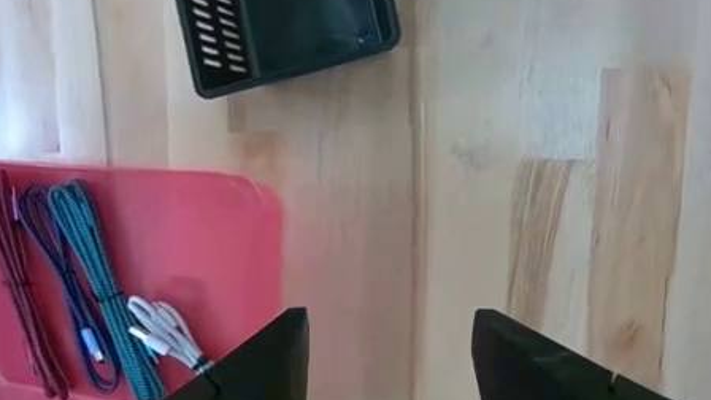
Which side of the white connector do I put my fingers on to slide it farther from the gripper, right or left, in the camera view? right
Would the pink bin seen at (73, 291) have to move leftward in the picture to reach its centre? no
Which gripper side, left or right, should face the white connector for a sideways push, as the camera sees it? left
